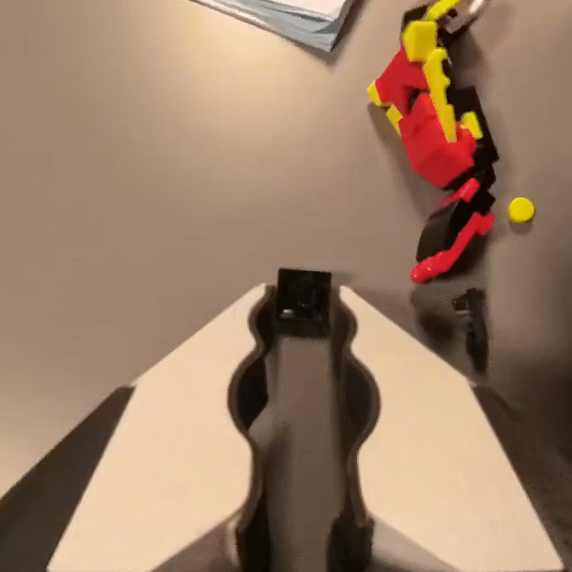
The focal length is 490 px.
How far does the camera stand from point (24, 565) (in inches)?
2.45

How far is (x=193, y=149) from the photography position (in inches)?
6.77

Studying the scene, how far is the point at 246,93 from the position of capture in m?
0.18

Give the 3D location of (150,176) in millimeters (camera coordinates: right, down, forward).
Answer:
(-43, -34, 169)

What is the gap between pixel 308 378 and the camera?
149 millimetres

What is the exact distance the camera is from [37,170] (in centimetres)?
17.0

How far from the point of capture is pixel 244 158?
17.1 cm

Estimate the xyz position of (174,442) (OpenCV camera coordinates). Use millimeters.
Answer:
(-18, 27, 81)

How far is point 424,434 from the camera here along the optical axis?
0.268 ft

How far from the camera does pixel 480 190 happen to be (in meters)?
0.15

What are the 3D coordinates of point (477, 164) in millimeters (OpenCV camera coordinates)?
(58, -35, 151)

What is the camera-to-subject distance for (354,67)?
181mm
